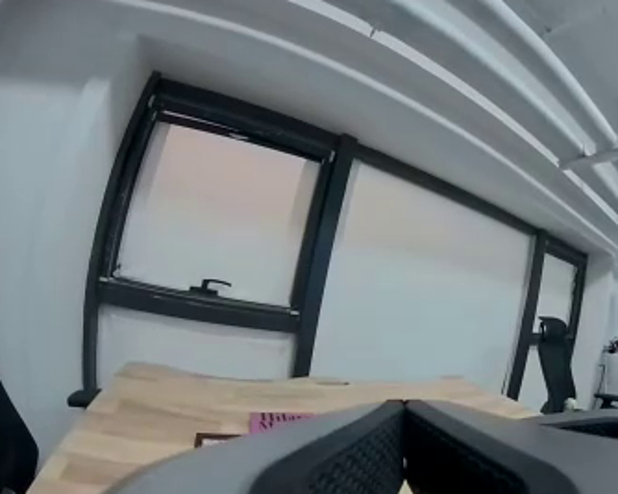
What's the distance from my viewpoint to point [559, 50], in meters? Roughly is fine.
The camera is separated from point [559, 50] by 1.38 meters.
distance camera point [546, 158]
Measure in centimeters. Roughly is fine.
Looking through the camera, point [546, 158] is about 119 centimeters away.
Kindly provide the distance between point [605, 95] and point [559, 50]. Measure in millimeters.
The distance separating point [605, 95] and point [559, 50] is roughly 760 millimeters.
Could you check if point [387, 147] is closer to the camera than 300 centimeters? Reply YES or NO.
YES
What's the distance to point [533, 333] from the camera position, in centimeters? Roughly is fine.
The distance between the lens and point [533, 333] is 167 centimeters.
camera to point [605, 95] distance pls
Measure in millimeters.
The camera is separated from point [605, 95] by 1452 millimeters.
